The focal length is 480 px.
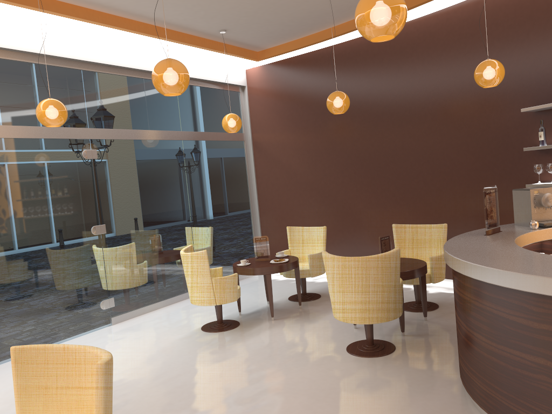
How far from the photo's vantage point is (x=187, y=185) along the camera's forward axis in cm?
764

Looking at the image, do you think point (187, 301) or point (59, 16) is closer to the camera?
point (59, 16)

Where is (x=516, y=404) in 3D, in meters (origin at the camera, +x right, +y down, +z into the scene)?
(1.43, 1.18, 2.85)

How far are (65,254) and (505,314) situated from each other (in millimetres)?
5039

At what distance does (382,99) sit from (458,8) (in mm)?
1585

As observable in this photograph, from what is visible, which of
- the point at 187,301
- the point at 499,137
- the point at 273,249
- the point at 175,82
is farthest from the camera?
the point at 273,249

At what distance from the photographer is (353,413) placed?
3482mm

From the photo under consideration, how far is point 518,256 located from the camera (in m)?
3.11

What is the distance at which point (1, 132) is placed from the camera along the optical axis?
538 cm

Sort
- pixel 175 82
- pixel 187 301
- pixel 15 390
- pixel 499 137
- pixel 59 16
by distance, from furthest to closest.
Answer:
1. pixel 187 301
2. pixel 499 137
3. pixel 59 16
4. pixel 175 82
5. pixel 15 390

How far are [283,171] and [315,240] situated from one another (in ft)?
6.25

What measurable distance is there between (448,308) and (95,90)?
17.4 ft

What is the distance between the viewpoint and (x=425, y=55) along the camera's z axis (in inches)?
263

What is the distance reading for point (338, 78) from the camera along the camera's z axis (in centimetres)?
769

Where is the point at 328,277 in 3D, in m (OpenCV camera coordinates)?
(0.50, 0.68, 4.55)

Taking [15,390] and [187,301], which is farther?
[187,301]

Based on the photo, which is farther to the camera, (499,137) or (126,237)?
(126,237)

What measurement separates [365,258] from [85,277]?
12.4 feet

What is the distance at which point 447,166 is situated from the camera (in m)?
6.60

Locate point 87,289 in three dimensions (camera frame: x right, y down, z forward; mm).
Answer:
(-2428, 1066, 6161)

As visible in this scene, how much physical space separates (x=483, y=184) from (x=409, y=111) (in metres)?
1.51

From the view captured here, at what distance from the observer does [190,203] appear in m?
7.68

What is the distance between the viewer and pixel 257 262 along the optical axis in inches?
248
